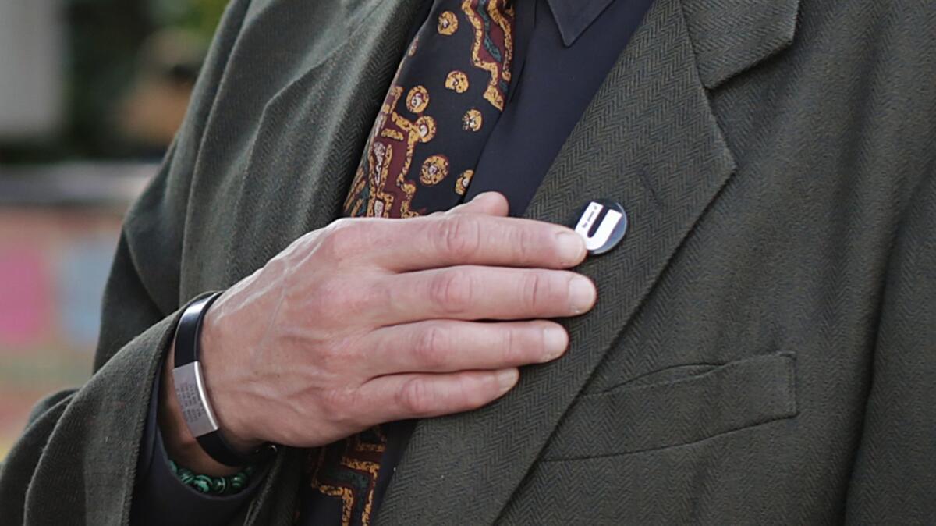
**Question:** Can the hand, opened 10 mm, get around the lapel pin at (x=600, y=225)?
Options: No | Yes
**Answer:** No

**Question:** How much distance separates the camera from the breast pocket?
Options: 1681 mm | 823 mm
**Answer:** 823 mm

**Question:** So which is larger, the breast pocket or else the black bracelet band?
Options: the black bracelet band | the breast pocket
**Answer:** the breast pocket

